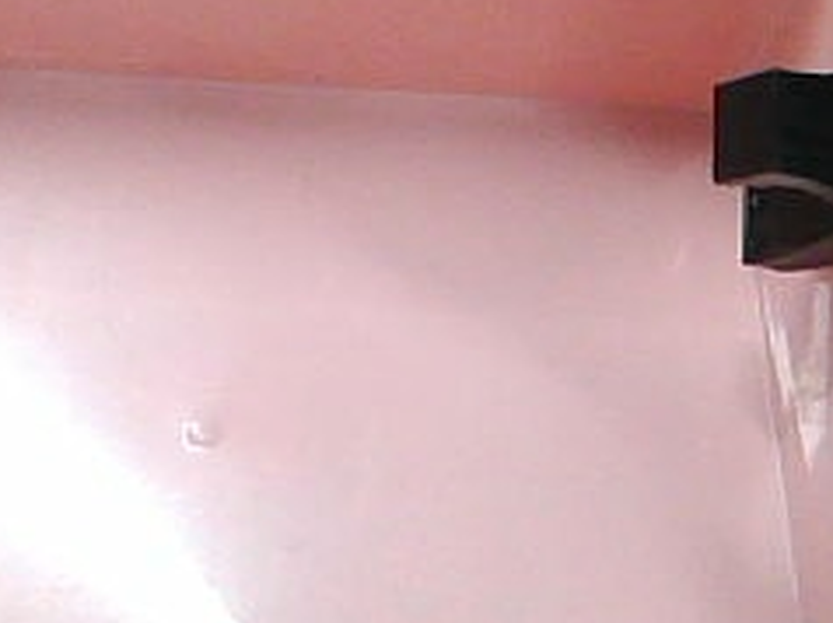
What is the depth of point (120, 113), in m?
0.509
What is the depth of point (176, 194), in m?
0.493
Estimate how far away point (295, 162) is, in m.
0.498
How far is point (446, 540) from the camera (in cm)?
43.1
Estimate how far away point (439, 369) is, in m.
0.458
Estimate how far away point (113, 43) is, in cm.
50.1
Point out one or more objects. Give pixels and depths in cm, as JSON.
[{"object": "pink plastic bin", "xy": [176, 365], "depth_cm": 45.9}]
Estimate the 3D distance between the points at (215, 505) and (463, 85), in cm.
14.4
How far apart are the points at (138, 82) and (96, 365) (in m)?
0.092
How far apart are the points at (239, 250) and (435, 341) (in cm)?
6.0
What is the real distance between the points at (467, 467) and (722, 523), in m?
0.066
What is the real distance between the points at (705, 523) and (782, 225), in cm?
8.4
